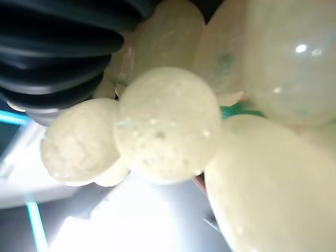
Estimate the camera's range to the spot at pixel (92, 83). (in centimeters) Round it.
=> The spot at pixel (92, 83) sits about 7 centimeters away.
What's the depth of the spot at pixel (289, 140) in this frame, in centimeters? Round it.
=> I'd say 5 centimeters.
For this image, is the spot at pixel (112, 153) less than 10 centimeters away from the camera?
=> yes
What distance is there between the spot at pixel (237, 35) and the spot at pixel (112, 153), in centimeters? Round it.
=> Best guess: 6 centimeters.
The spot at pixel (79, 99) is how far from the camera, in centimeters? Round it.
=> Approximately 6 centimeters.
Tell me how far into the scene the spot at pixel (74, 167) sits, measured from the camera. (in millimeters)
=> I'd say 61 millimeters.
